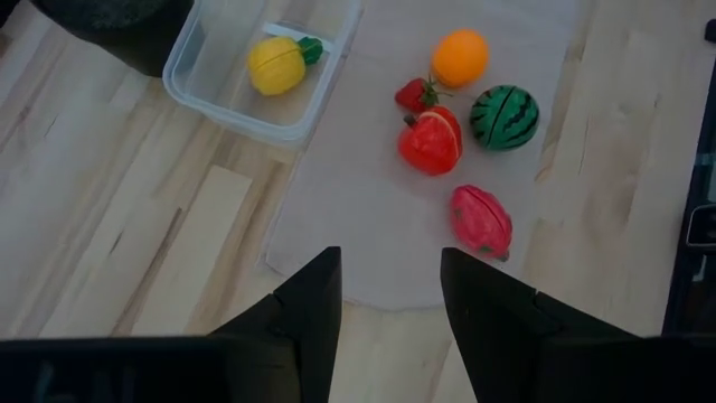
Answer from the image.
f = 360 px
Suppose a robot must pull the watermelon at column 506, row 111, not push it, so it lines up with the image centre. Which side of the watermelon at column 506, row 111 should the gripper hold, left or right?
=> left
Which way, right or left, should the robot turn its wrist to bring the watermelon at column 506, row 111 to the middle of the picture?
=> right
